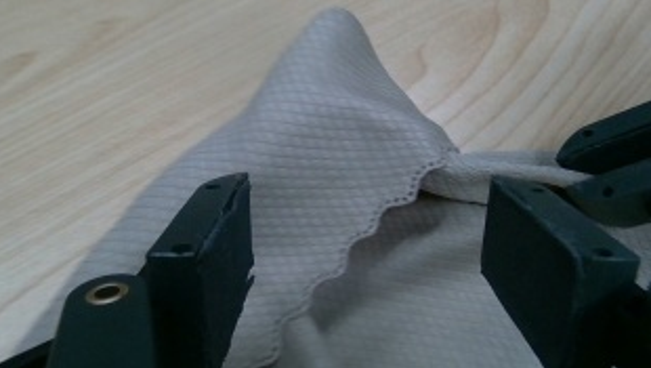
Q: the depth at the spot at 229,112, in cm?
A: 17.5 cm
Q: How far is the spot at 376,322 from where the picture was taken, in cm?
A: 13.4 cm
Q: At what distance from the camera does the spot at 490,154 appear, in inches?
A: 6.7 in
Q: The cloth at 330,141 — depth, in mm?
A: 118 mm
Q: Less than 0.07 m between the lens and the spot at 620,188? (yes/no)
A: no
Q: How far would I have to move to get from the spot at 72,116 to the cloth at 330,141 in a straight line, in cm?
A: 11.1 cm
